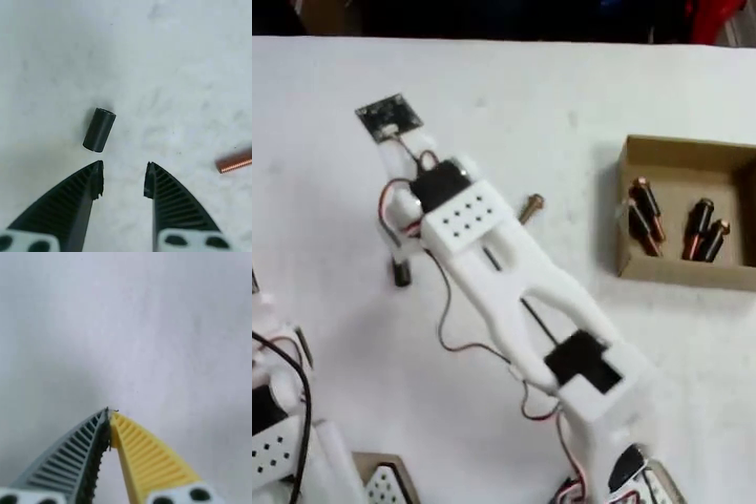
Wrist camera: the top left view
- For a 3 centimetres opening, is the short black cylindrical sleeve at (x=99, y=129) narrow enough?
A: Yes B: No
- A
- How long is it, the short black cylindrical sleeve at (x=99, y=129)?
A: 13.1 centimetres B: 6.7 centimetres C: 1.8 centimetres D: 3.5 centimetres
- D
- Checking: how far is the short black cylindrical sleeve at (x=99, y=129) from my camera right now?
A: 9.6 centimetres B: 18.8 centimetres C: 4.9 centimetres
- B
